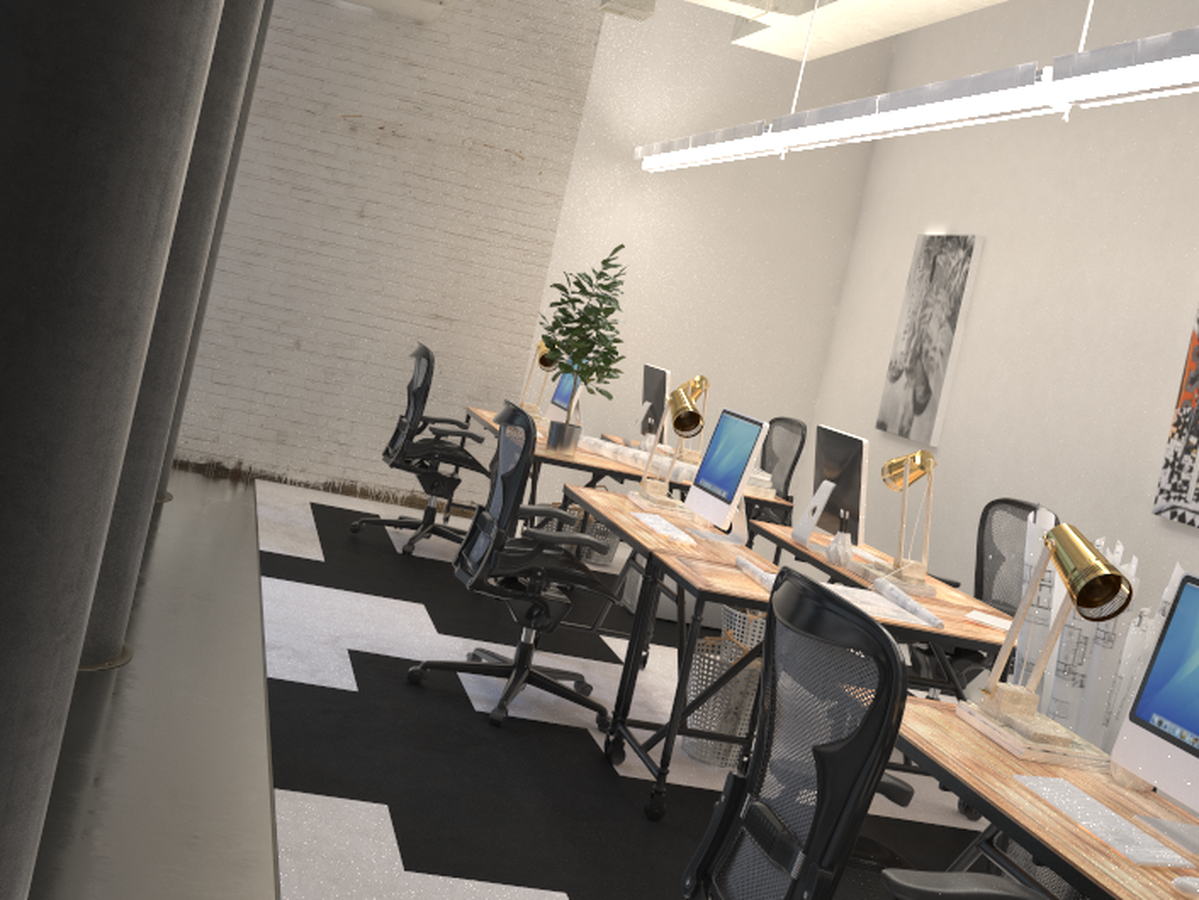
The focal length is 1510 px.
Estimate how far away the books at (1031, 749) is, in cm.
341.0
